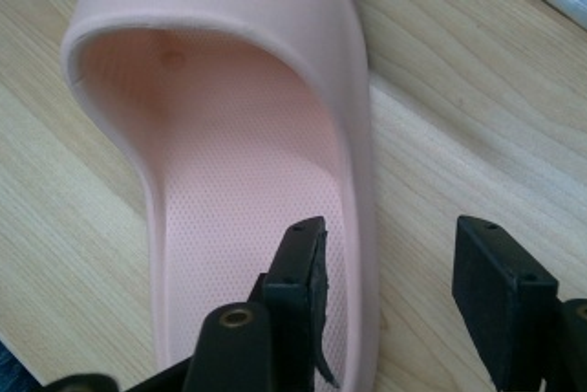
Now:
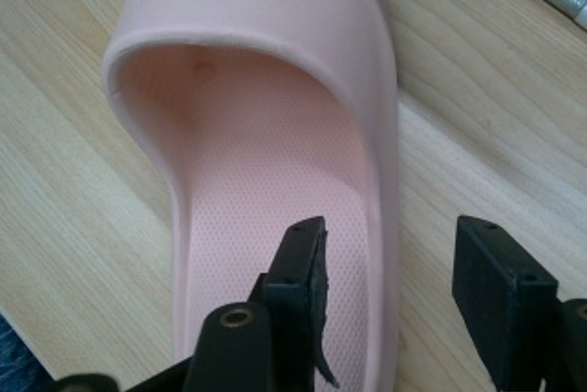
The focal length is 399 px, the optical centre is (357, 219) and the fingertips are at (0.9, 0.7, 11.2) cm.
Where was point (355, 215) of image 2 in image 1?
[330, 197]
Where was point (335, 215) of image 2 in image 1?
[310, 198]
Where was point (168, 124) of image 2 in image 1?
[136, 113]
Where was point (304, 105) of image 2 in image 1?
[276, 92]
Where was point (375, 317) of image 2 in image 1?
[354, 299]
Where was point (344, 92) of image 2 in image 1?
[313, 76]
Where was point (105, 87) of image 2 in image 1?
[66, 75]
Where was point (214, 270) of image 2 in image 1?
[192, 261]
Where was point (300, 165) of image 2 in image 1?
[274, 151]
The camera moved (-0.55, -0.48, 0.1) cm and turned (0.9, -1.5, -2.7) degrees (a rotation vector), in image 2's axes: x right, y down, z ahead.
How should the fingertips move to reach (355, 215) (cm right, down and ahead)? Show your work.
In image 1: (330, 197)
Lens distortion: small
Without the rotation = (330, 197) rotated by (-0.9, 1.5, 2.7) degrees = (341, 202)
Disparity in x = 341 - 355 = -14 px
Pixels from centre = 341 - 357 = -16 px
Depth = (focal length · move right - pixels from centre · move ahead) / disparity = (399 · (-0.55) - (-16) · 0.1) / (-14) = (-219.45 - (-1.6)) / (-14) = -217.85 / (-14) = 15.6 cm
Right of the camera = (x - centre x) · depth / focal length = (355 - 357) · 15.6 / 399 = -0.1 cm
Down from the camera = (y - centre y) · depth / focal length = (215 - 219) · 15.6 / 399 = -0.2 cm
From the fingertips = (right, down, depth) - fingertips = (-0.1, -0.2, 15.6) - (0.9, 0.7, 11.2) = (-1.0, -0.9, 4.4) cm
If I closed now, would that point be between the fingertips? no
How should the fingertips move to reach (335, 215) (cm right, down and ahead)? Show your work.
In image 1: (310, 198)
Lens distortion: small
Without the rotation = (310, 198) rotated by (-0.9, 1.5, 2.7) degrees = (321, 202)
Disparity in x = 321 - 335 = -14 px
Pixels from centre = 321 - 357 = -36 px
Depth = (focal length · move right - pixels from centre · move ahead) / disparity = (399 · (-0.55) - (-36) · 0.1) / (-14) = (-219.45 - (-3.6)) / (-14) = -215.85 / (-14) = 15.4 cm
Right of the camera = (x - centre x) · depth / focal length = (335 - 357) · 15.4 / 399 = -0.8 cm
Down from the camera = (y - centre y) · depth / focal length = (215 - 219) · 15.4 / 399 = -0.2 cm
From the fingertips = (right, down, depth) - fingertips = (-0.8, -0.2, 15.4) - (0.9, 0.7, 11.2) = (-1.7, -0.9, 4.2) cm
If I closed now, would that point be between the fingertips? no
